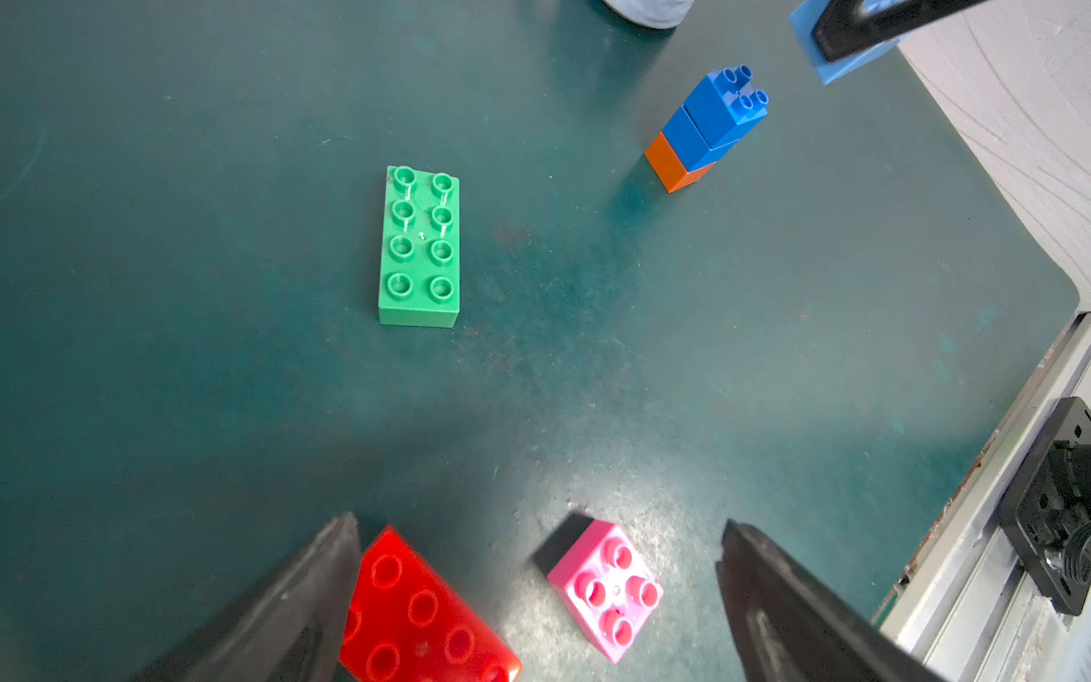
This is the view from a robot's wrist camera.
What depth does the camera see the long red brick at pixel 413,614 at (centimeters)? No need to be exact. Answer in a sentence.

From the viewpoint of this photo, the long red brick at pixel 413,614 is 12 centimeters away.

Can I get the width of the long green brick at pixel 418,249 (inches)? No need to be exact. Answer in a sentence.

Edge to edge, the long green brick at pixel 418,249 spans 1 inch.

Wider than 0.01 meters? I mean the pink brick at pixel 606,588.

Yes.

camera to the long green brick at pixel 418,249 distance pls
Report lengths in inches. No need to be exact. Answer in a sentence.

From the lens, the long green brick at pixel 418,249 is about 6 inches away.

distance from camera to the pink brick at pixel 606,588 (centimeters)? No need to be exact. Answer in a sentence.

The camera is separated from the pink brick at pixel 606,588 by 14 centimeters.

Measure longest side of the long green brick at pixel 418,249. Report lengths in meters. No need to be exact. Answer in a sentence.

The estimated length of the long green brick at pixel 418,249 is 0.07 meters.

